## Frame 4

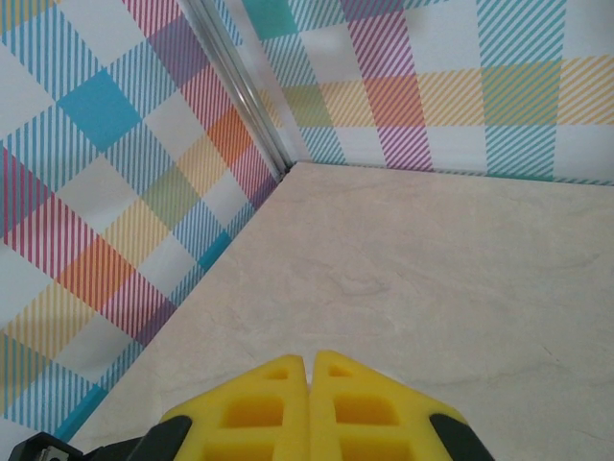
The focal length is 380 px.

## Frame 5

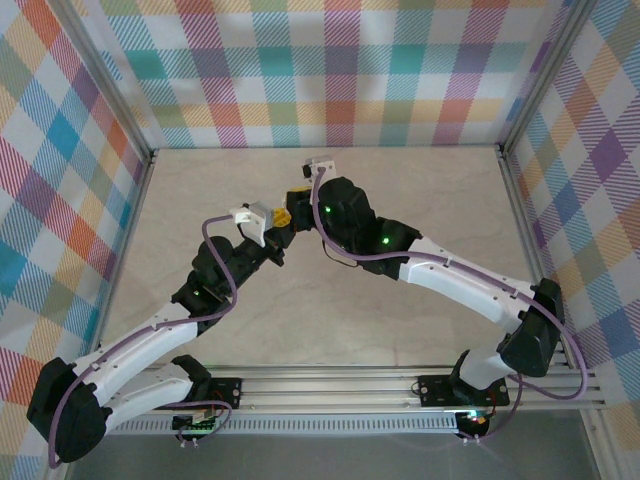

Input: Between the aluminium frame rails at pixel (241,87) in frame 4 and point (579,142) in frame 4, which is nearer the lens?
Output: point (579,142) in frame 4
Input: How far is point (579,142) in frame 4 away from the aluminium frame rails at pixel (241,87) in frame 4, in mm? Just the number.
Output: 557
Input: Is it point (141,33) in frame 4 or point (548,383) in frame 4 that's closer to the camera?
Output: point (548,383) in frame 4
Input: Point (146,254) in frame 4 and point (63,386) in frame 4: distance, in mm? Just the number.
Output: 231
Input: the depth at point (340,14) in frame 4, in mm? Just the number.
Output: 536
